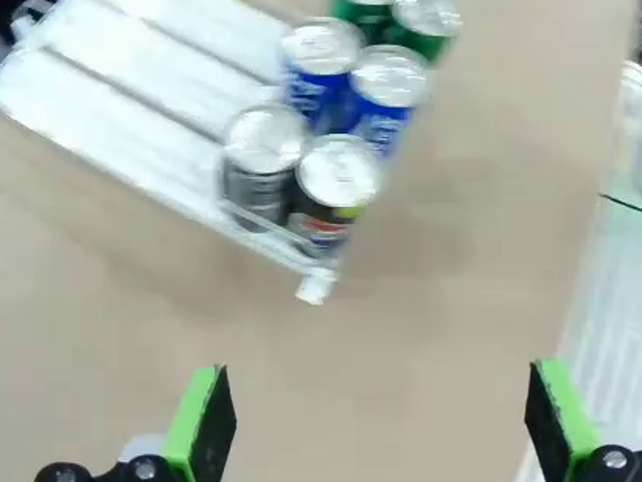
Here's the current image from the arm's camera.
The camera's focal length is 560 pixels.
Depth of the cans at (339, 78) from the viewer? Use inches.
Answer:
14.3 in.
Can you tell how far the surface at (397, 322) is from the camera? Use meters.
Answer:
0.458 m.
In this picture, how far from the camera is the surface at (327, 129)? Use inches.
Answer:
16.6 in.
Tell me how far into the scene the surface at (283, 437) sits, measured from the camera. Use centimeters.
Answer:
41.4 cm.
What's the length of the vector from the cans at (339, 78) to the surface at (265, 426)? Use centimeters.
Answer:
26.2 cm.
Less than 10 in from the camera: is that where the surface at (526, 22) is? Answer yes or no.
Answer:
No.
